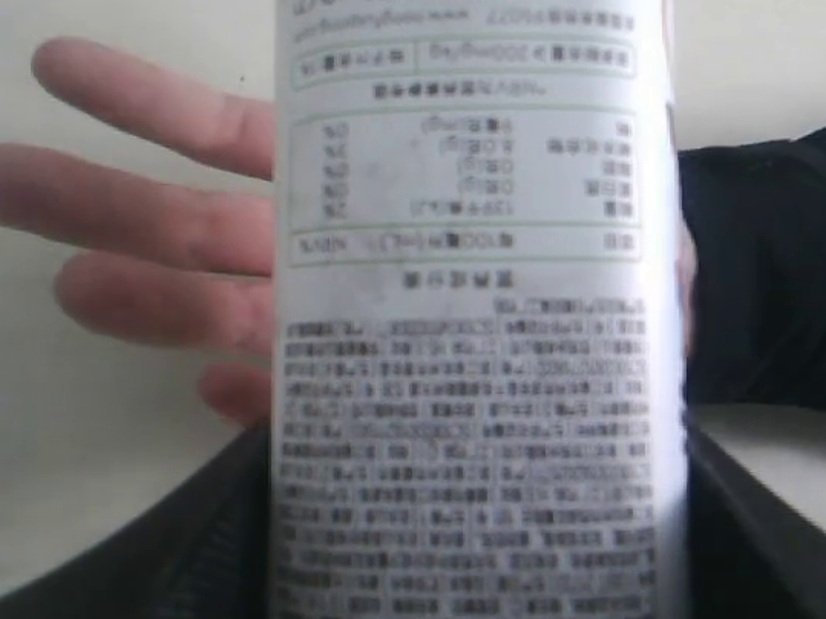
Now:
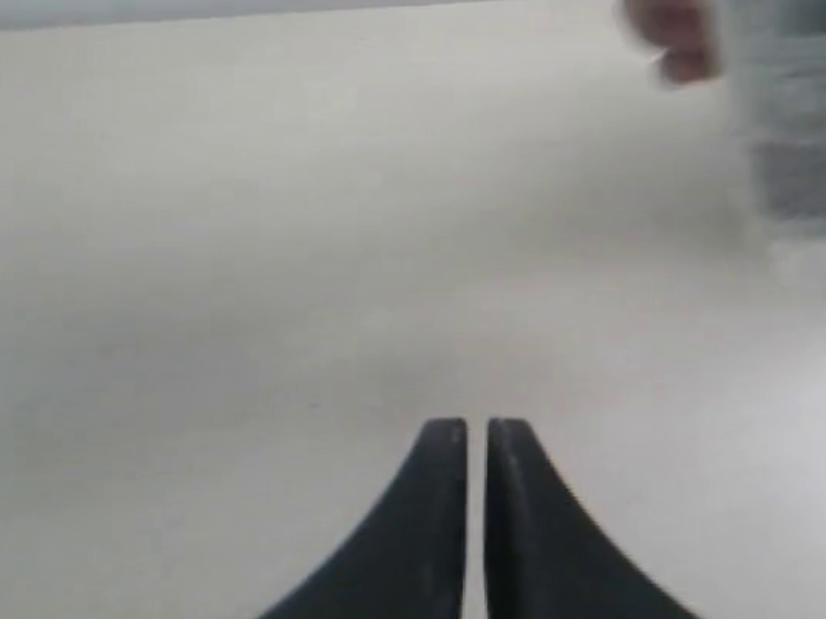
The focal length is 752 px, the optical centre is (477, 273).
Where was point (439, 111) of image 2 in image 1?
out of view
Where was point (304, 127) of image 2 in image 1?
out of view
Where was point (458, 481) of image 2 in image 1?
on the gripper
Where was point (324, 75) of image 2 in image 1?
out of view
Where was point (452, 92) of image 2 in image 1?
out of view
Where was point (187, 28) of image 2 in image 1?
out of view
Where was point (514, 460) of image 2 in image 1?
on the gripper
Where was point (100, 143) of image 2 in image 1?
out of view
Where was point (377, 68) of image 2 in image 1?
out of view
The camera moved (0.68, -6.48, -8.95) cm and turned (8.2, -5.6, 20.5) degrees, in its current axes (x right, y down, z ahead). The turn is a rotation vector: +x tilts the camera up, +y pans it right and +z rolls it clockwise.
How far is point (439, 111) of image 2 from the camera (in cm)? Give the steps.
Match in image 1: out of view, so can't triangulate
Estimated depth ~ 48.3 cm
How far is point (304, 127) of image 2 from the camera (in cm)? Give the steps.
Match in image 1: out of view, so can't triangulate
Estimated depth ~ 45.6 cm
